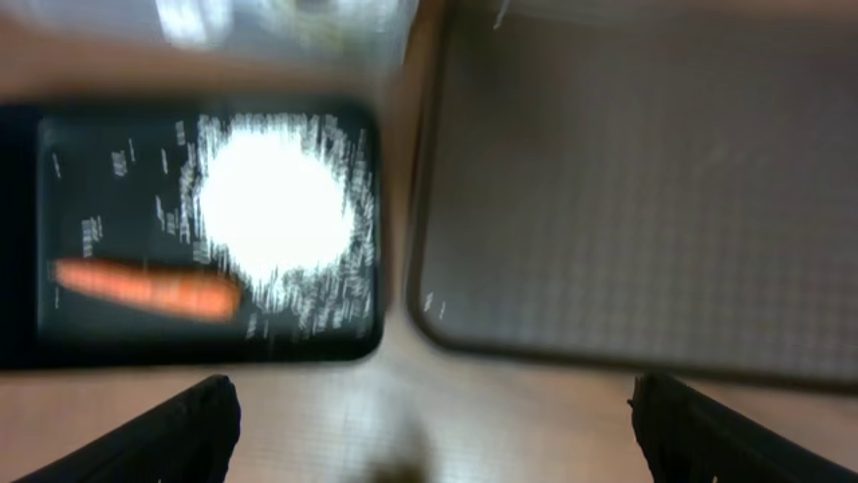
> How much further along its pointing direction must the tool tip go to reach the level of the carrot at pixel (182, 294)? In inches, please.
7 in
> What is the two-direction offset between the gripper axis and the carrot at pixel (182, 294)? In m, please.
0.17 m to the left and 0.09 m down
